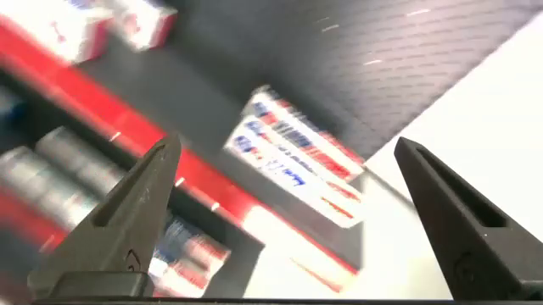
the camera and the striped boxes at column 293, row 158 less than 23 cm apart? Nope.
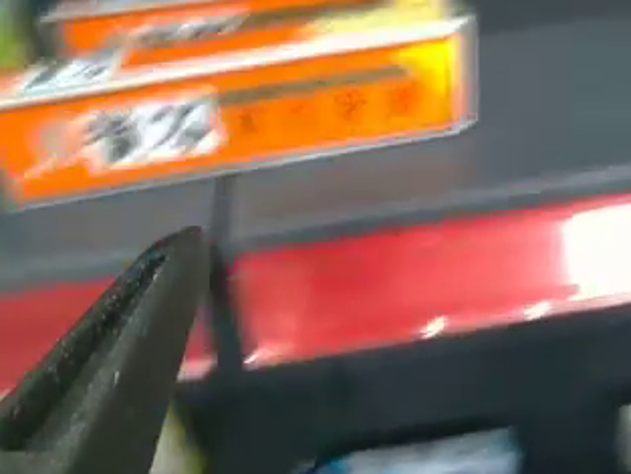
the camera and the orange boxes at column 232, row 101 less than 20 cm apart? Nope.
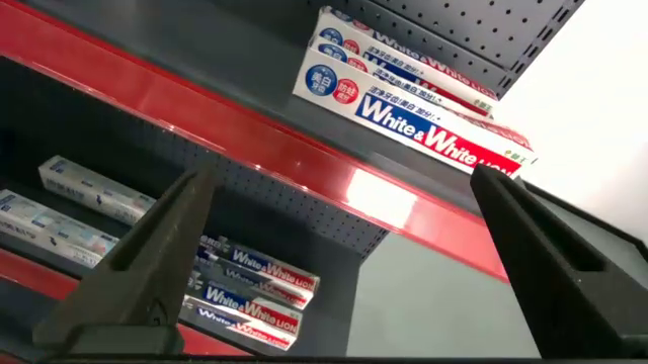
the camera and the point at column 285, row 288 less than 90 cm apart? Yep.
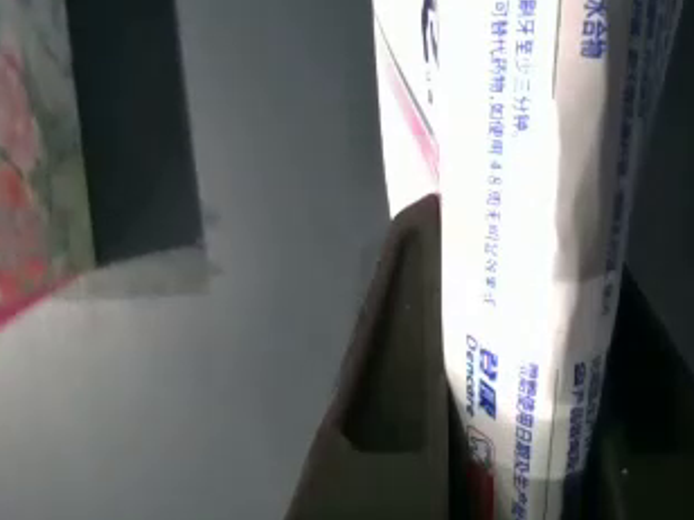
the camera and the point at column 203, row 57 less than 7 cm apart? Nope.
